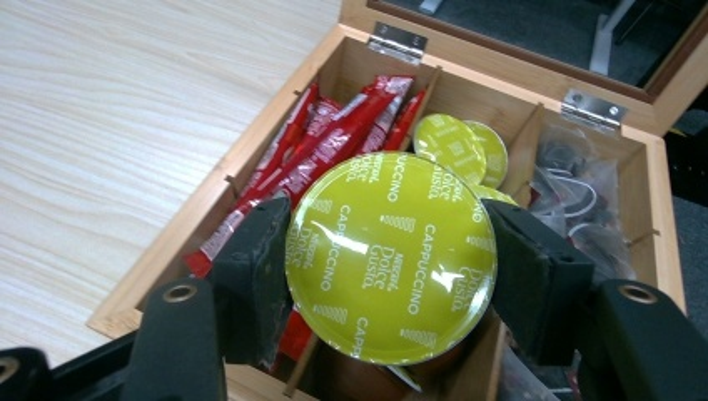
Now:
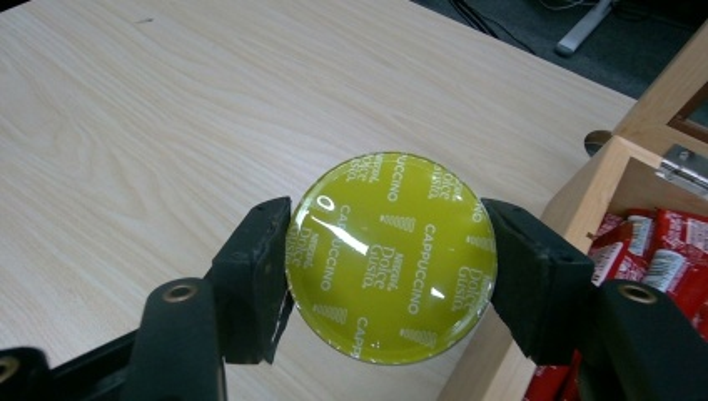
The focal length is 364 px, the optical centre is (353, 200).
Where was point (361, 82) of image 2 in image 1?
[156, 29]
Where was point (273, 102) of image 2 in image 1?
[60, 55]
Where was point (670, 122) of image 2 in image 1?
[368, 4]
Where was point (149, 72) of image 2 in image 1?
out of view
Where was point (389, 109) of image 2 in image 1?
[184, 48]
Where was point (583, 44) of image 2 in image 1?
[442, 6]
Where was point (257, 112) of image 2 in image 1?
[43, 65]
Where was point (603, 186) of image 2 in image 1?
[317, 58]
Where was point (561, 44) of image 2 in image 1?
[422, 8]
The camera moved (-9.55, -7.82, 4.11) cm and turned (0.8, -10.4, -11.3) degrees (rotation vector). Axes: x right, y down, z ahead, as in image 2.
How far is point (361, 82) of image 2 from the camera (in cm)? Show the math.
Same point in image 1: (156, 29)
Lens distortion: small
Corrected for the turn = (156, 29) rotated by (-0.8, 10.4, 11.3) degrees = (268, 20)
Disparity in x = 268 − 361 = -93 px
Pixels from centre = 268 − 353 = -85 px
Depth = (focal length × move right − pixels from centre × move ahead) ÷ disparity = (364 × (-9.55) − (-85) × 4.11) ÷ (-93) = (-3476.2 − (-349.35)) ÷ (-93) = -3126.85 ÷ (-93) = 33.6 cm
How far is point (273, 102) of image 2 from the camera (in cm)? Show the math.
Same point in image 1: (60, 55)
Lens distortion: small
Corrected for the turn = (60, 55) rotated by (-0.8, 10.4, 11.3) degrees = (185, 34)
Disparity in x = 185 − 273 = -88 px
Pixels from centre = 185 − 353 = -168 px
Depth = (focal length × move right − pixels from centre × move ahead) ÷ disparity = (364 × (-9.55) − (-168) × 4.11) ÷ (-88) = (-3476.2 − (-690.48)) ÷ (-88) = -2785.72 ÷ (-88) = 31.7 cm
